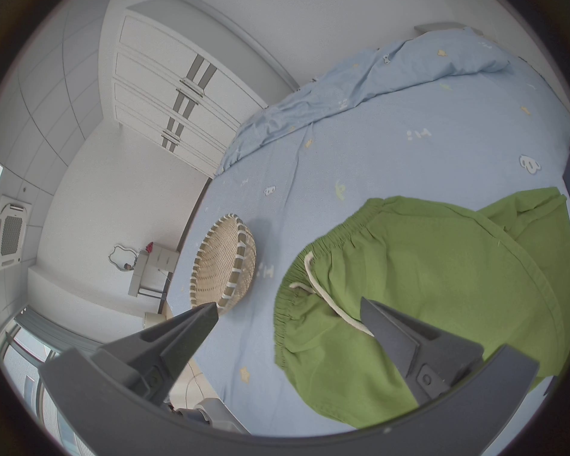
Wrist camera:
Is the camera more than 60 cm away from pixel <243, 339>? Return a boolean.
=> False
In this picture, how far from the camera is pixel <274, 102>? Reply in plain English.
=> The depth of pixel <274, 102> is 100.7 cm.
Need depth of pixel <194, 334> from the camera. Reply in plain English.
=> Seen from the camera, pixel <194, 334> lies at a depth of 6.1 cm.
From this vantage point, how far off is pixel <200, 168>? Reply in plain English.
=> The distance from the camera to pixel <200, 168> is 195.5 cm.
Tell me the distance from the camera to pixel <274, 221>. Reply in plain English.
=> Pixel <274, 221> lies at roughly 39.1 cm from the camera.
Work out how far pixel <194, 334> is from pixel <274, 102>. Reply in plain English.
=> The vector from pixel <194, 334> to pixel <274, 102> has a length of 140.1 cm.
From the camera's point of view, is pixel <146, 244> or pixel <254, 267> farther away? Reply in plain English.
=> Looking at pixel <254, 267> and pixel <146, 244>, the one further back is pixel <146, 244>.
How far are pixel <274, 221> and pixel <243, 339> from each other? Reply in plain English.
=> From pixel <274, 221> to pixel <243, 339> it is 28.9 cm.
